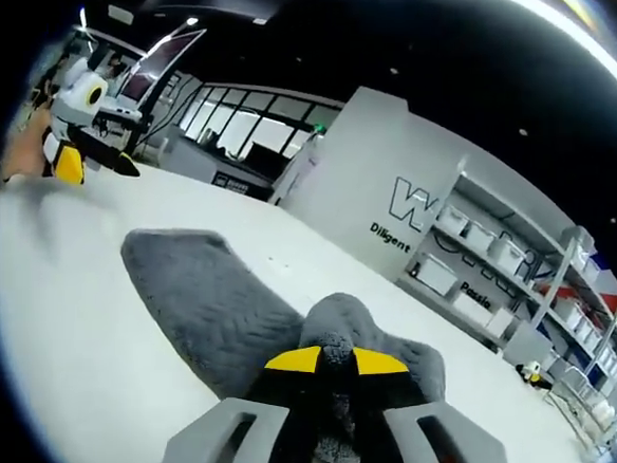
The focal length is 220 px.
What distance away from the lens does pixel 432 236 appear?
2.241 meters

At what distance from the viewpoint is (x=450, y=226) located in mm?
1801

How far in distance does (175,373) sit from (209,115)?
251.98 inches

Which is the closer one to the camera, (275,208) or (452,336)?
(452,336)

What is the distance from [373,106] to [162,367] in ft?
10.524

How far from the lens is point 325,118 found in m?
3.601

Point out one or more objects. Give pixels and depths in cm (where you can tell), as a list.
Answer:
- towel [203, 295]: 20.9 cm
- monitor [166, 56]

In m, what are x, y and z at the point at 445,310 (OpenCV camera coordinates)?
(1.513, 0.868, 2.044)

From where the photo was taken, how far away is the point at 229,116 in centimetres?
465.4

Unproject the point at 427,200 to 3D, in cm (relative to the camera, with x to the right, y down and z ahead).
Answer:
(136.7, -38.3, 232.3)

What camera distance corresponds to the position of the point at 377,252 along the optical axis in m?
2.526

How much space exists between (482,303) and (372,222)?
65.79 inches

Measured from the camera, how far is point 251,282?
282mm

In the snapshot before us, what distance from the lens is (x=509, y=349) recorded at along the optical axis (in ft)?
3.485

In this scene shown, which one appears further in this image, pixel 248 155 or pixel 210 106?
pixel 210 106

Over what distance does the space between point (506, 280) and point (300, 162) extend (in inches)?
110.76

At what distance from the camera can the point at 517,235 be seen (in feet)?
5.821
